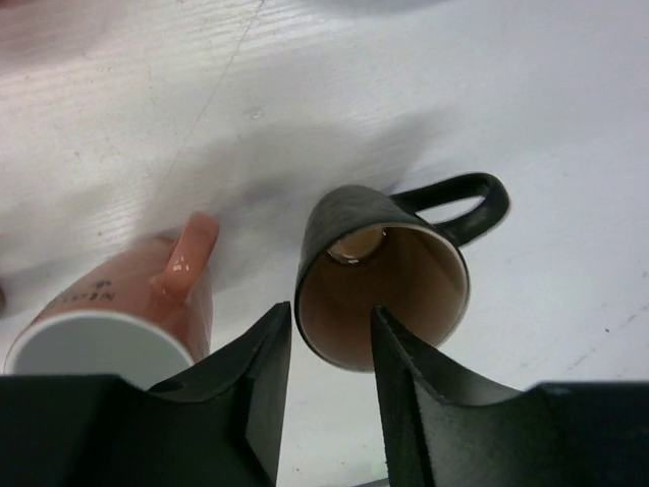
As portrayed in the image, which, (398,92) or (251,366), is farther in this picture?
(398,92)

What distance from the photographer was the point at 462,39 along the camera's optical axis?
0.609 feet

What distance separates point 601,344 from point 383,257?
192 millimetres

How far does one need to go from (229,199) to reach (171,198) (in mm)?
29

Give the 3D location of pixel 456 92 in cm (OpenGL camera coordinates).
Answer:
(6.5, 7.4, -19.6)

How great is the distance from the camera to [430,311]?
0.16 metres

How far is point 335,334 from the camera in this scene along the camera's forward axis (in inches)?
6.57

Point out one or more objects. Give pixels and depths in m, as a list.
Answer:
- pink mug (130, 315): 0.137 m
- dark brown ceramic mug (400, 274): 0.193 m

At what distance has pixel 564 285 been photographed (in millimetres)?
254

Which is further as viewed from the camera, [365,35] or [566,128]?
[566,128]

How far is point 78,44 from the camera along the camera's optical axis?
0.17 meters

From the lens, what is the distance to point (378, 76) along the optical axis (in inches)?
7.47

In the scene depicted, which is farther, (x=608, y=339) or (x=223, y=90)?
(x=608, y=339)

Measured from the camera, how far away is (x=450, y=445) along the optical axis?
0.170ft

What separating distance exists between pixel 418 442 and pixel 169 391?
0.04 m

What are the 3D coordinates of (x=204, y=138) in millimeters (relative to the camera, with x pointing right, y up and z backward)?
(-58, 51, -195)

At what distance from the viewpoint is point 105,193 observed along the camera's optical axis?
20.1 cm

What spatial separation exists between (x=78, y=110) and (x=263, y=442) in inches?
6.74
